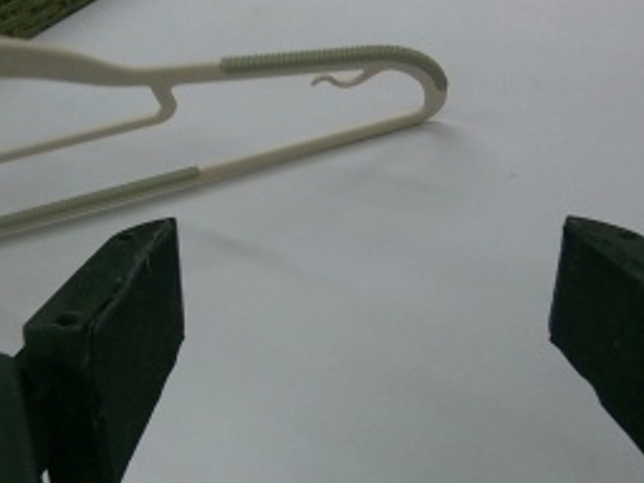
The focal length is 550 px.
measured depth of point (205, 307) = 23 cm
point (112, 479) z distance from camera = 7 cm
point (218, 26) depth estimate = 42 cm
greater camera distance (point (29, 287), point (347, 372)) = point (29, 287)
measured depth of point (82, 228) = 28 cm
distance from camera to point (248, 400) = 20 cm
d(point (82, 228), point (205, 307)) = 9 cm
